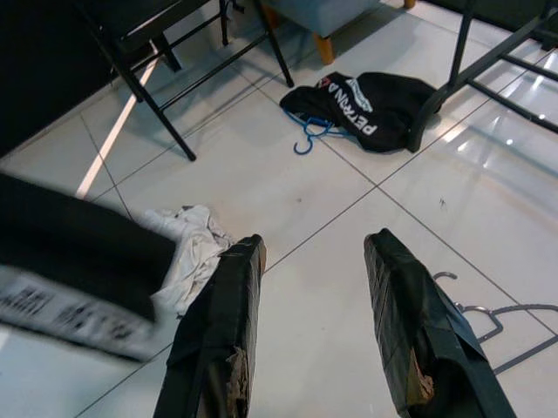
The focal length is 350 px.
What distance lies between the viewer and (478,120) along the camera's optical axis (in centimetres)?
89.6

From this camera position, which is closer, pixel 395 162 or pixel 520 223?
pixel 520 223

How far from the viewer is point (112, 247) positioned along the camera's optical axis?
0.805 feet

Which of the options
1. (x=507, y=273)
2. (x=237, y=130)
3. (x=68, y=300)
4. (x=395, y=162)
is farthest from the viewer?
(x=237, y=130)

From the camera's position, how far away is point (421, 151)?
89.2 cm

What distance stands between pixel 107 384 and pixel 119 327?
0.757m

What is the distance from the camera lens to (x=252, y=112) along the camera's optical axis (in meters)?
1.130

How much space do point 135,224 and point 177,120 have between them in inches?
40.30

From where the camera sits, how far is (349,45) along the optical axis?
3.848 feet

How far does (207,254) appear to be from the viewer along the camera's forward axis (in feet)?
2.850

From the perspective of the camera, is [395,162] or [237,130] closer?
[395,162]

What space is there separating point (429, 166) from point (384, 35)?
548 millimetres

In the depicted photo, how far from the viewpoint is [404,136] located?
88.6 cm

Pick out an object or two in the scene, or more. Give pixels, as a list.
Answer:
- blue hanger hook (310, 146)

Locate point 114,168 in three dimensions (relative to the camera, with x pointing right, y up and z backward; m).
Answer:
(-0.554, 0.127, -1.182)

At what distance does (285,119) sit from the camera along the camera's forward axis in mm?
1076

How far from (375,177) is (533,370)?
19.32 inches

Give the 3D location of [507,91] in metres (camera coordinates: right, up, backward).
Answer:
(0.594, 0.299, -0.918)
